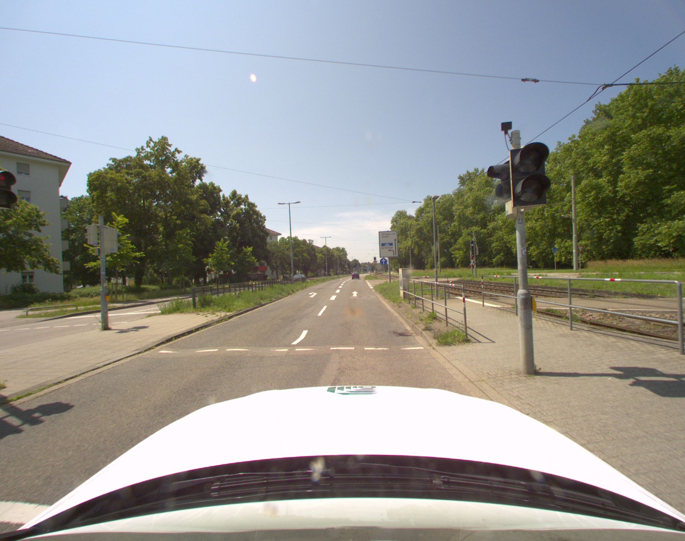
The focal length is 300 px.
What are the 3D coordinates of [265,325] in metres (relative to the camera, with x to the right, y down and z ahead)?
(-2.28, 1.62, 8.93)

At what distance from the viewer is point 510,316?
765 centimetres

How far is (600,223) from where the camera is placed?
35325mm

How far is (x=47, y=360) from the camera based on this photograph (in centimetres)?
546

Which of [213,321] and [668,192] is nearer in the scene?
[213,321]

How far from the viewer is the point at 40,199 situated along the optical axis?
31085 millimetres

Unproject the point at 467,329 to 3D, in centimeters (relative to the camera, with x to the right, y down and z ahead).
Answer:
(282, 132, 672)

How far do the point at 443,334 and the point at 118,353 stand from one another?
6.50 m

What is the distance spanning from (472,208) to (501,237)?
35.6 feet

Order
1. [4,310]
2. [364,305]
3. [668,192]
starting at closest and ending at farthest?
1. [364,305]
2. [4,310]
3. [668,192]

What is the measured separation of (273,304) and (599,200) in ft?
136

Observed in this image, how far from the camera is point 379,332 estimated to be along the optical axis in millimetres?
7532

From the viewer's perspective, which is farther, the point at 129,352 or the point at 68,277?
the point at 68,277

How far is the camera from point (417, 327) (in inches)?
294

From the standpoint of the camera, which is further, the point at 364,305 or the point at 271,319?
the point at 364,305

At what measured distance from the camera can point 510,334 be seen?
235 inches

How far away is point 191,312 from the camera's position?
11.7 meters

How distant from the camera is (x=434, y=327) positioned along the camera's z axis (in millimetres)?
7238

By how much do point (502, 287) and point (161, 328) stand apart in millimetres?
19113

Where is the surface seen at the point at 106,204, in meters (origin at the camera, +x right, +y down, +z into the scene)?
(-23.23, -6.44, 30.07)

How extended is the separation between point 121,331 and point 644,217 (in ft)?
158

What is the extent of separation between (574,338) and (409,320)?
400 centimetres

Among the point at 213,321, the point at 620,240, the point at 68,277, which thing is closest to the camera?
the point at 213,321
